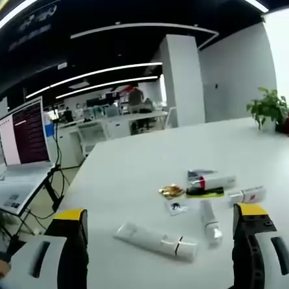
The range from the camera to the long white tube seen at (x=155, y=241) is 234 mm.
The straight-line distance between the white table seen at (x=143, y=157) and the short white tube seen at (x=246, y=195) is 534 mm.
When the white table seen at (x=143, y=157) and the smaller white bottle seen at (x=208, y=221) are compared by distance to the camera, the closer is the smaller white bottle.
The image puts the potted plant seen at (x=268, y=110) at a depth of 652 mm.
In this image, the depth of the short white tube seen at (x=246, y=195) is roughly 273 mm.
